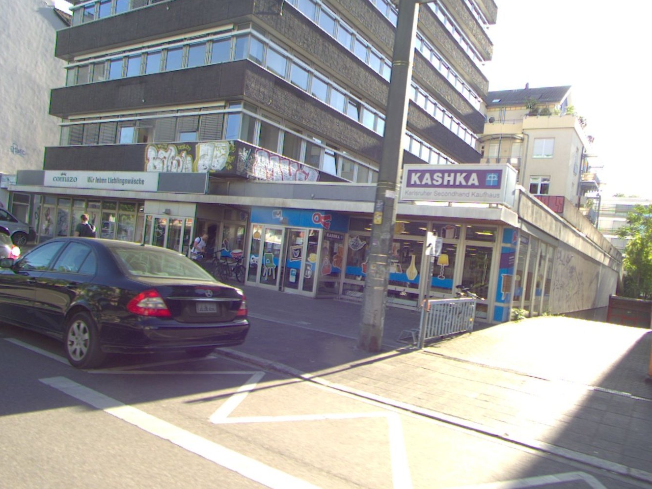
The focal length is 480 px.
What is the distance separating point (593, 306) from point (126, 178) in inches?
1080

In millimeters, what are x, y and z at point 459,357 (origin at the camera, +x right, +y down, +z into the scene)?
(2570, 2082, 9021)

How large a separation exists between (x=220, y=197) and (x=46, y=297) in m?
14.6

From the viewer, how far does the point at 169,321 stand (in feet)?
18.0

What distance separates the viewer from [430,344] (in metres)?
9.39

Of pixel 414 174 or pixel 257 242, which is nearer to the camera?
pixel 414 174

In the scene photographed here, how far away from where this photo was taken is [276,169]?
2092cm

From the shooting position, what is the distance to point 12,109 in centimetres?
3291

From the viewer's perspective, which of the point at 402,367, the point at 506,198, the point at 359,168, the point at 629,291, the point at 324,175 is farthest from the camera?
the point at 629,291

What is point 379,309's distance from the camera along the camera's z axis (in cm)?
833

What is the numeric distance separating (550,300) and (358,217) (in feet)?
29.4

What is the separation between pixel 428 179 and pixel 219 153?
9554 mm

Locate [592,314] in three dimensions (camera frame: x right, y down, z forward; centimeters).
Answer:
(1726, 435, 2972)

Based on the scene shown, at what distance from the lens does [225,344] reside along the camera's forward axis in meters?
5.94

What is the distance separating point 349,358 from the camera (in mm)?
8115

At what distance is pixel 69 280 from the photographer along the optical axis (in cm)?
641

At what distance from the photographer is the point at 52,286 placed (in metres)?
6.28

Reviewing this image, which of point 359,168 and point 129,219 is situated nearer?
point 129,219

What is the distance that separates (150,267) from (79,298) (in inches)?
59.5

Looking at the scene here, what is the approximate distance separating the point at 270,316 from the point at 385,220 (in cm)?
489

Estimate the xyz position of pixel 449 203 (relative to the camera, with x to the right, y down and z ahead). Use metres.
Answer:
(3.38, -1.07, 13.00)

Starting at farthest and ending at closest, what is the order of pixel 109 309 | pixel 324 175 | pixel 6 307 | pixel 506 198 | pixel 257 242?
pixel 324 175 > pixel 257 242 > pixel 506 198 > pixel 6 307 > pixel 109 309

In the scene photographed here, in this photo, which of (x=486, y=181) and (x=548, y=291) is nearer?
(x=486, y=181)
